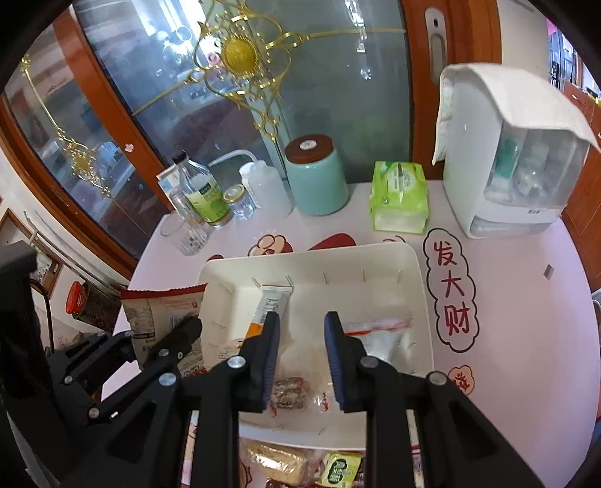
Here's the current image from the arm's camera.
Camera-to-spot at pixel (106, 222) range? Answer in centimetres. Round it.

I'd say 76 centimetres.

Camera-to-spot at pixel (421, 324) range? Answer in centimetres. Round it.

I'd say 23 centimetres.

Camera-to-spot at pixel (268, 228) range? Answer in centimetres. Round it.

I'd say 46 centimetres.

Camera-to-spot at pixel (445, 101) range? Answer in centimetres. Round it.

I'd say 24 centimetres.

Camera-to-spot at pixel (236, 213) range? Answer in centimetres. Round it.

I'd say 49 centimetres.

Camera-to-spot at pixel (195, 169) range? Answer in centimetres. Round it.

I'd say 40 centimetres.

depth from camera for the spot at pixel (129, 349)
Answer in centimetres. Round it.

Around 12 centimetres.

